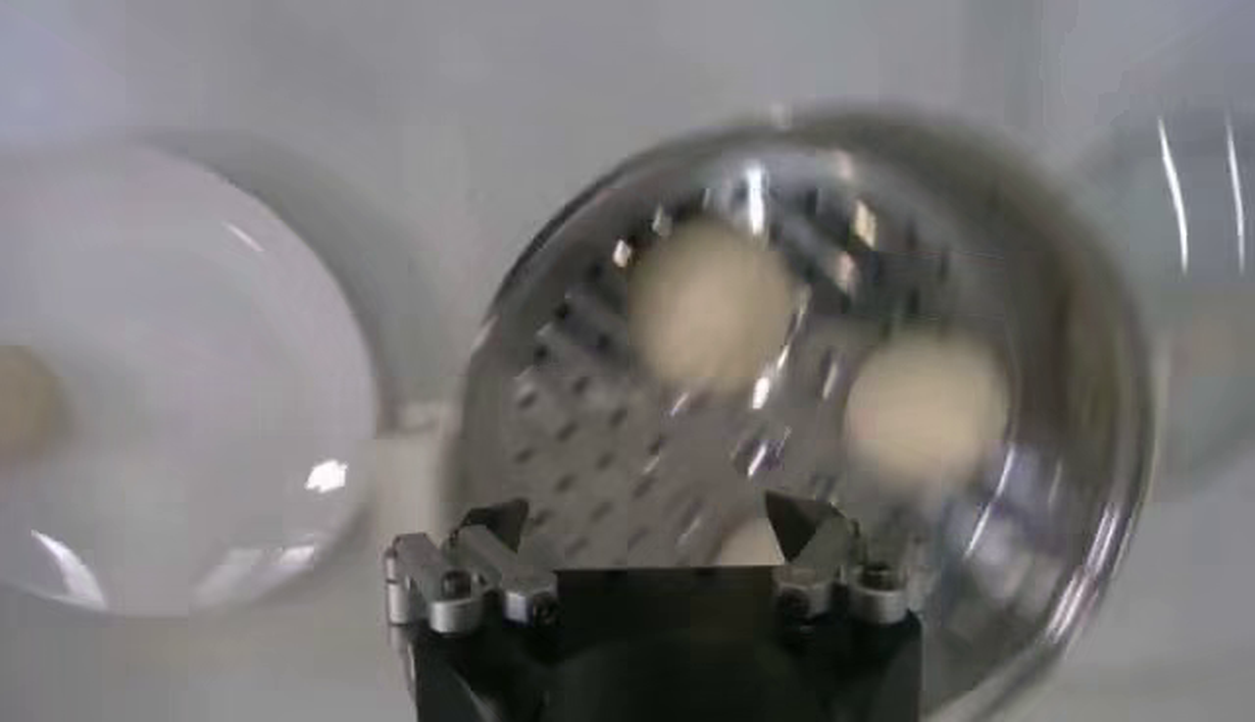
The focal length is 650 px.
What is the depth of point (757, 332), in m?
0.29
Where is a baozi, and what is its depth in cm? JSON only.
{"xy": [716, 301], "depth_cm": 27.3}
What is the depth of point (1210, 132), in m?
0.46
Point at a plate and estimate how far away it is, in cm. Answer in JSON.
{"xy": [179, 395], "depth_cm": 43.0}
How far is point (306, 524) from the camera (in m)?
0.45
